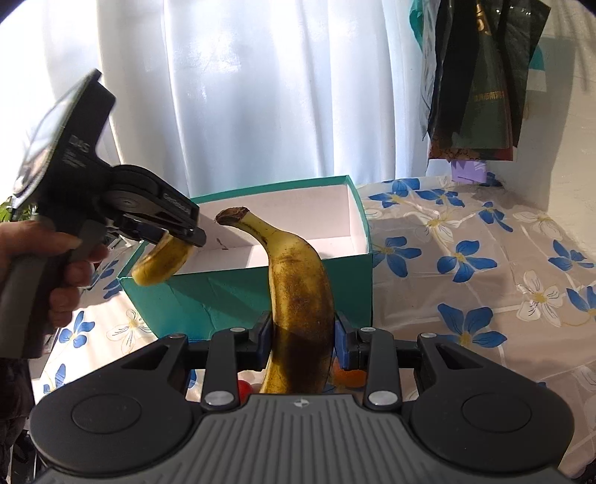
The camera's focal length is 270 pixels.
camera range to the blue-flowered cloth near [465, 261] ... 367 mm.
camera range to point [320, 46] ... 468 mm.
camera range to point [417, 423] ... 46 mm.
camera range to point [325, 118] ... 569 mm.
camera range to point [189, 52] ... 424 mm.
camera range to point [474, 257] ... 369 mm.
